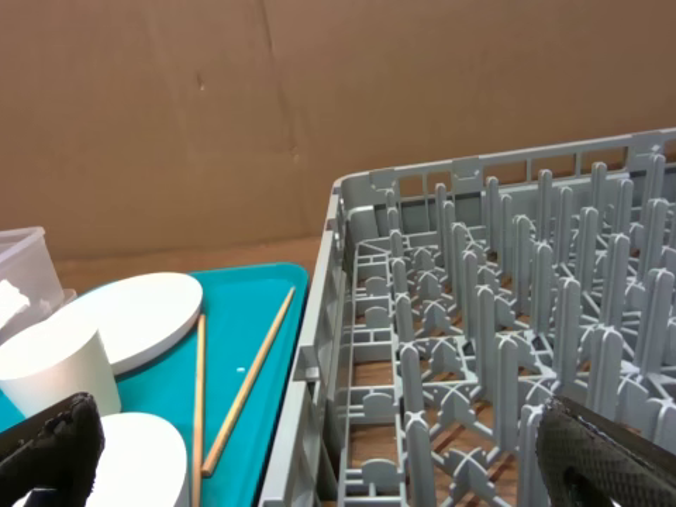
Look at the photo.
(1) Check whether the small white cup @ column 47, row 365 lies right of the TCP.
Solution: nope
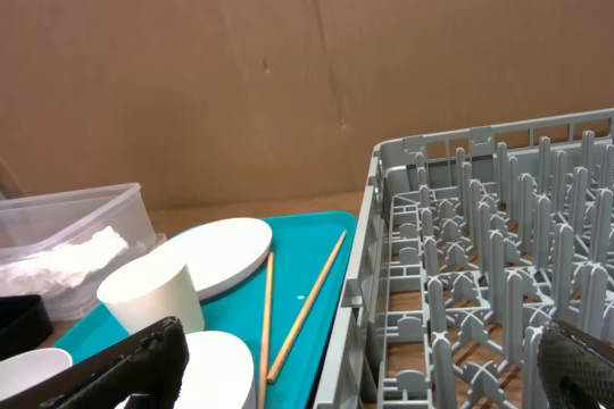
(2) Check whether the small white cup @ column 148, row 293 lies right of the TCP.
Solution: nope
